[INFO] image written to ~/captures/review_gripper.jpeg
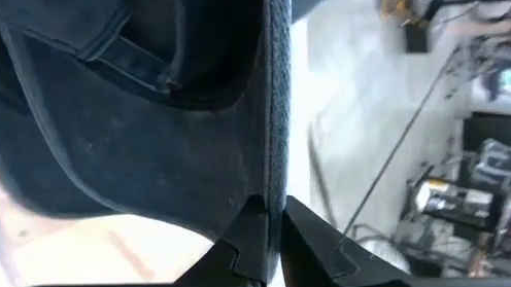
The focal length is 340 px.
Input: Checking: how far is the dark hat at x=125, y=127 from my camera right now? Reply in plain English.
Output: From the lens, the dark hat at x=125, y=127 is about 0.18 metres away.
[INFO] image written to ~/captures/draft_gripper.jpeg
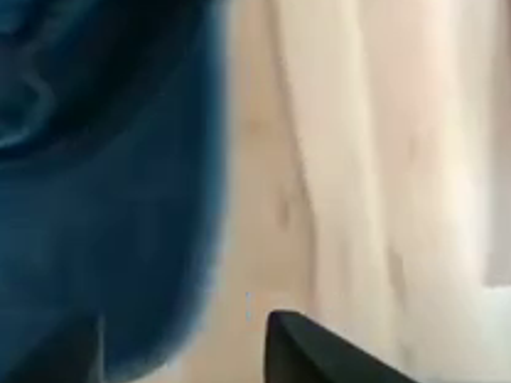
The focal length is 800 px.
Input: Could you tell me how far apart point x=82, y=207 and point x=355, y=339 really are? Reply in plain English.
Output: Between point x=82, y=207 and point x=355, y=339, the distance is 0.13 metres.
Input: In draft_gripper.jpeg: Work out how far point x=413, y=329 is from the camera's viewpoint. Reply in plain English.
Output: Point x=413, y=329 has a depth from the camera of 0.34 metres.
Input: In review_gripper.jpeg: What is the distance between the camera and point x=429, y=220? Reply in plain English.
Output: The distance between the lens and point x=429, y=220 is 3.88 metres.
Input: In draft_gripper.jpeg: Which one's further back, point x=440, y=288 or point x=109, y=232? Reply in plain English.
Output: Of point x=440, y=288 and point x=109, y=232, the more remote from the camera is point x=440, y=288.
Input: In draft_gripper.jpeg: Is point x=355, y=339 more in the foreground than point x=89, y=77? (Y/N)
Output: N.
